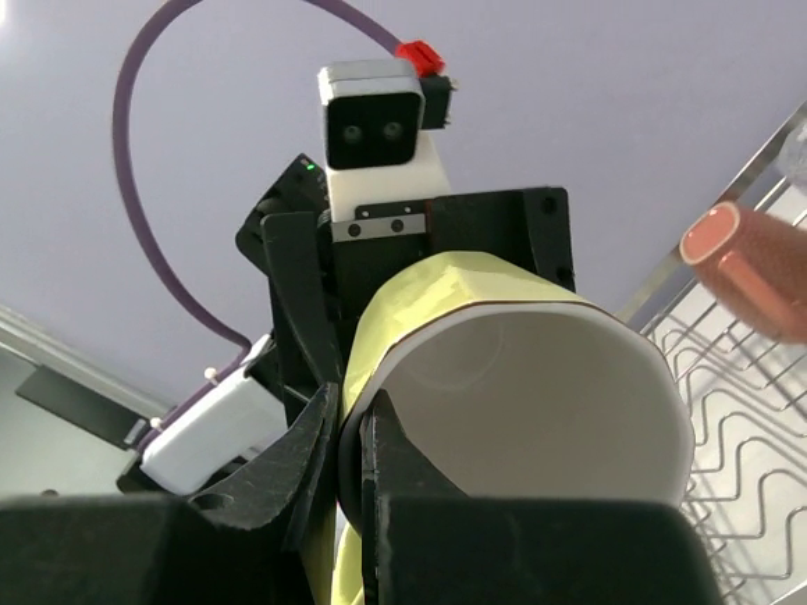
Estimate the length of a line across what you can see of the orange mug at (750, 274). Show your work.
Real size ≈ 7.3 cm
Opposite edges: (733, 313), (777, 218)
Apparent size = √((777 - 733)² + (313 - 218)²) = 105 px
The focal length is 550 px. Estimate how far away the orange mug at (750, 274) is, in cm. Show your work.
Depth = focal length × real size / apparent size = 550 × 7.3 / 105 = 38.2 cm
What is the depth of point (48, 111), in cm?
67.1
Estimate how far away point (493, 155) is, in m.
0.622
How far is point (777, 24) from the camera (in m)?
0.530
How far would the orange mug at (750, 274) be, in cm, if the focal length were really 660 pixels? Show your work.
Depth = focal length × real size / apparent size = 660 × 7.3 / 105 = 45.9 cm
